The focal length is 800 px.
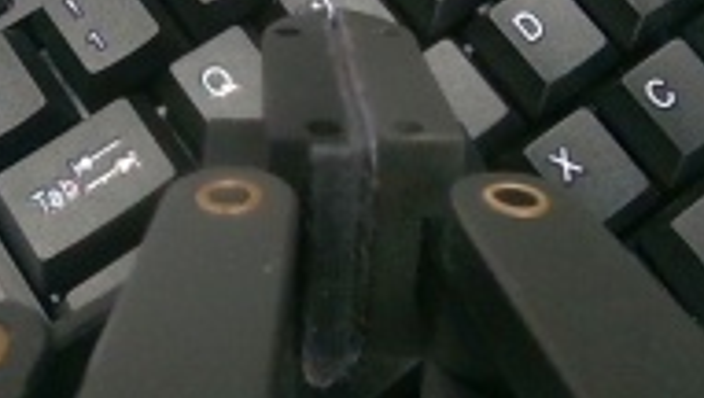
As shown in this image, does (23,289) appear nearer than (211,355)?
No

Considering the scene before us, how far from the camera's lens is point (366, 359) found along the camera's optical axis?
0.323 ft

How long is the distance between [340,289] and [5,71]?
58 millimetres

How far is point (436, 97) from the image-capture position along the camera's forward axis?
3.55 inches

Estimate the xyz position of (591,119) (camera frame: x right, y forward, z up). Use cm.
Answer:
(3.3, 11.6, 1.1)

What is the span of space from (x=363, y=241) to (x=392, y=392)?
0.03 meters

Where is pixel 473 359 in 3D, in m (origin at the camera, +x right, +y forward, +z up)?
(0.011, 0.079, -0.015)

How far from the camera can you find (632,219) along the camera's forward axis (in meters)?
0.12

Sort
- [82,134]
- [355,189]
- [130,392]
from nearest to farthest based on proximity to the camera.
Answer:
[130,392] → [355,189] → [82,134]

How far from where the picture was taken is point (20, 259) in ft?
0.34

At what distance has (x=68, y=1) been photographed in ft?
0.36

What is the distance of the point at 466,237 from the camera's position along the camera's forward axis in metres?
0.08

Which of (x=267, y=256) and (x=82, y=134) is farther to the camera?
(x=82, y=134)

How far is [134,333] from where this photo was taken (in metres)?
0.06

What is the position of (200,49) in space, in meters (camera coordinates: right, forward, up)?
(-0.022, 0.111, 0.021)

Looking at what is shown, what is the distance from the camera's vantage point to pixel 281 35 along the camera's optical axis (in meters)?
0.11

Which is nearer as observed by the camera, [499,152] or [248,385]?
[248,385]

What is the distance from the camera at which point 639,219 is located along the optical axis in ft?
0.39

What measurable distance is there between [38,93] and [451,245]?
0.06 m

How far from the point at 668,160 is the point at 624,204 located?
1.0 cm

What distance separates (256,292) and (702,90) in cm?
8.2

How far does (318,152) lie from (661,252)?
0.187 ft

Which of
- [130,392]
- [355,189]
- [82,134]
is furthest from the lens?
[82,134]
